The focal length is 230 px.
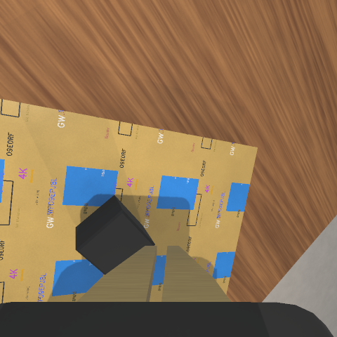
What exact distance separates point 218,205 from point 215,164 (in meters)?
0.038

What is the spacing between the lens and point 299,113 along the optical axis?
0.806 feet

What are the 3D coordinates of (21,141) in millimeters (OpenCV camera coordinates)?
(-89, -16, 147)

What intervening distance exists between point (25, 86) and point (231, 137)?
167 millimetres

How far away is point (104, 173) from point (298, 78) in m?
0.215

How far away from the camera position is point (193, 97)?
0.652 feet

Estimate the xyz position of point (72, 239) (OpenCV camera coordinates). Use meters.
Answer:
(-0.067, 0.050, 0.169)

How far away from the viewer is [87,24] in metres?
0.162

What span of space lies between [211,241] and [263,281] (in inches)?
4.46

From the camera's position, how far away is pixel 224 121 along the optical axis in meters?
0.214

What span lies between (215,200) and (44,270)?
140 millimetres

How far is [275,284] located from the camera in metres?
0.281

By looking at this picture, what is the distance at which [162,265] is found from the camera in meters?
0.200

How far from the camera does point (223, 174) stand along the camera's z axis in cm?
20.6

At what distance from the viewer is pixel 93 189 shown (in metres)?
0.168

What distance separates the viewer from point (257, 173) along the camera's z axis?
240 mm

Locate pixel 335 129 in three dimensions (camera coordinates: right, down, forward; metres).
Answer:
(0.200, -0.046, 0.271)

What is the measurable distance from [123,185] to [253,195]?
140mm
